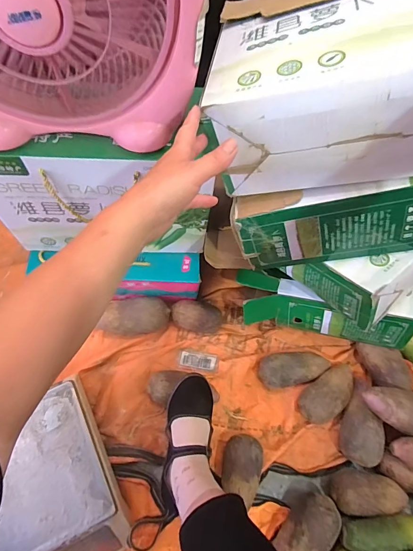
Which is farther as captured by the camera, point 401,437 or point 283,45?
point 401,437

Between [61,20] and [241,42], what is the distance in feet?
0.767

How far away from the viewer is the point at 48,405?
594mm

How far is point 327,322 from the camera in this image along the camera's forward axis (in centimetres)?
70.7

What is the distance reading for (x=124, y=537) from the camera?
0.600 m

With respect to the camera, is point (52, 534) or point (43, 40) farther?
point (52, 534)

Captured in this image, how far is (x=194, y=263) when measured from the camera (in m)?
0.686

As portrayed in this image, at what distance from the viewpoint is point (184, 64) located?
1.187ft

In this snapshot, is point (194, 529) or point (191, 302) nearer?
point (194, 529)

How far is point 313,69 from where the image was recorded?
354 millimetres

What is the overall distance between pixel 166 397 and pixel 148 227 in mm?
454

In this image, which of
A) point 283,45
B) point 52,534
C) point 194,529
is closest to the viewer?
point 283,45

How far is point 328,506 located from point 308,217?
52.1 centimetres

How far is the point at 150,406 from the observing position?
70.7cm

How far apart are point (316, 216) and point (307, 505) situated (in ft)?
1.736

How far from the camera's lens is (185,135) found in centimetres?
34.8

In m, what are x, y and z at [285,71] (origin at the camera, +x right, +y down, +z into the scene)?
(0.085, -0.221, 0.367)

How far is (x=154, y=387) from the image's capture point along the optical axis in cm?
67.1

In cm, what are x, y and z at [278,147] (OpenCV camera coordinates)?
(8.6, -15.2, 40.5)

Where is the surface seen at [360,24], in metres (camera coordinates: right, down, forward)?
(0.168, -0.273, 0.370)

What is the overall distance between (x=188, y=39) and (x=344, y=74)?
160 millimetres

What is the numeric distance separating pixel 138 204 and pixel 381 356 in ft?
2.156

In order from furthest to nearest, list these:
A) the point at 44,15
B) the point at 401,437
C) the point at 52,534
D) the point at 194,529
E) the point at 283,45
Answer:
1. the point at 401,437
2. the point at 52,534
3. the point at 194,529
4. the point at 283,45
5. the point at 44,15
